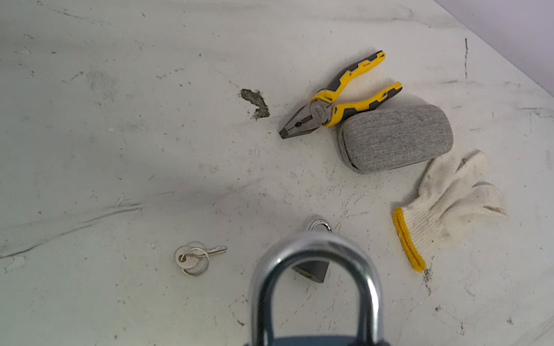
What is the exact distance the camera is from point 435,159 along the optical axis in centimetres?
43.1

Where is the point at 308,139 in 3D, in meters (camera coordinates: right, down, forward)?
(0.033, -0.030, 0.359)

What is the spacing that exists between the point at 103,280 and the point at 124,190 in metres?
0.059

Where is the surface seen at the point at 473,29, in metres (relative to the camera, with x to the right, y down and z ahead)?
(0.316, -0.214, 0.558)

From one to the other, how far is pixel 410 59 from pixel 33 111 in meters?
0.401

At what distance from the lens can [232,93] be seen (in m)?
0.334

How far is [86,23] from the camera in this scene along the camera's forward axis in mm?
295

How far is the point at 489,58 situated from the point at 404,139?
0.318m

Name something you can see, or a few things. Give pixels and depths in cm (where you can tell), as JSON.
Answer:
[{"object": "yellow-handled pliers", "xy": [325, 101], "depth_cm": 36.0}, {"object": "white work glove", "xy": [450, 201], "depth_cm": 41.6}, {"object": "small dark padlock", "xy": [313, 271]}, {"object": "dark chip", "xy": [256, 102], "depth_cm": 34.3}, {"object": "grey fabric case", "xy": [394, 136], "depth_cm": 36.4}, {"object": "spare key", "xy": [196, 256], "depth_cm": 28.4}]

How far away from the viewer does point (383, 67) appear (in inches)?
17.14

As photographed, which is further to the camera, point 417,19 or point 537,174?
point 537,174

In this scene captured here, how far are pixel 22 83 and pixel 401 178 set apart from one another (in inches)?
13.56

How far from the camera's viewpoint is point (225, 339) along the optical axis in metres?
0.279

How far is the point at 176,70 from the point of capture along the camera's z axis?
0.317 metres

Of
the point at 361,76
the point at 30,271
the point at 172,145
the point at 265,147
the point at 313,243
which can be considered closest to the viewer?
the point at 313,243

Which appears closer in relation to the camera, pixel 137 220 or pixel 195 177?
pixel 137 220

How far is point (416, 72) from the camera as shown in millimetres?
463

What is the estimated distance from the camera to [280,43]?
37.3cm
